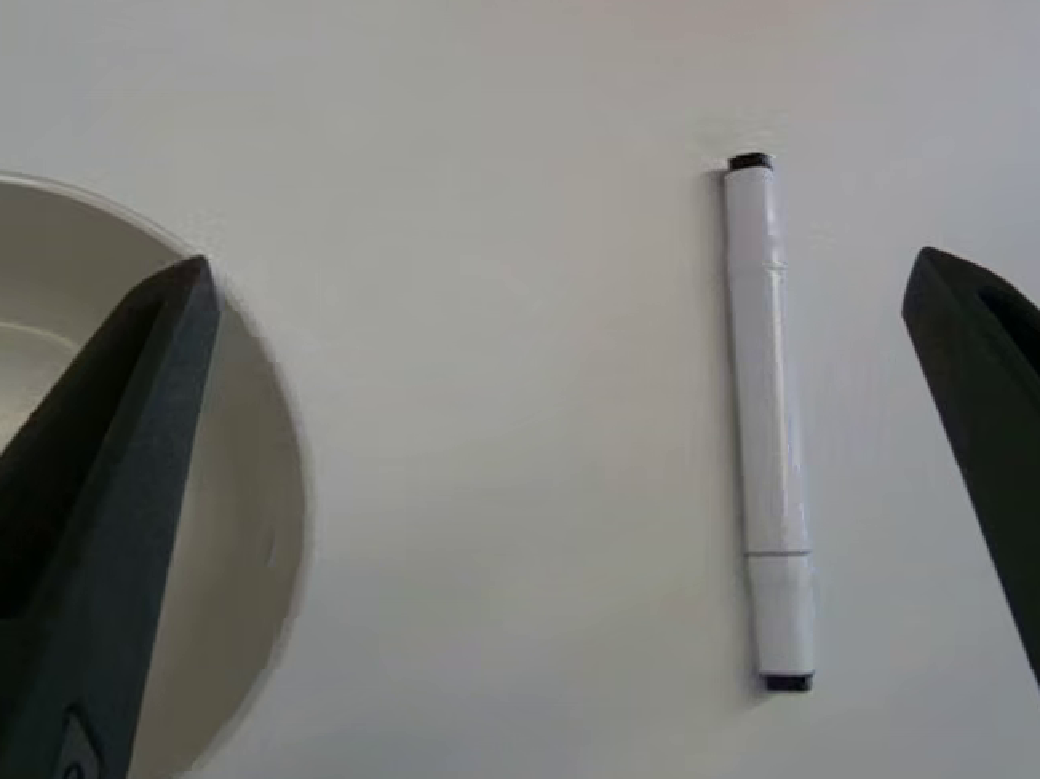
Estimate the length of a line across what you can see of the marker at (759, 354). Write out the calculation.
Actual size ≈ 15.7 cm
Endpoints: (743, 154), (788, 691)
Size in the image = √((788 - 743)² + (691 - 154)²) = 539 px
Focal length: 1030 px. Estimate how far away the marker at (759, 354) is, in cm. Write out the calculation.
Depth = focal length × actual size / size in the image = 1030 × 15.7 / 539 = 30.0 cm
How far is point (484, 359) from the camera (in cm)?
26.9
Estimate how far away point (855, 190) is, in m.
0.340
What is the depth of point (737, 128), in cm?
32.5
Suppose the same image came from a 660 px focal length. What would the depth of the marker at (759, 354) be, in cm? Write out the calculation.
Depth = focal length × actual size / size in the image = 660 × 15.7 / 539 = 19.2 cm
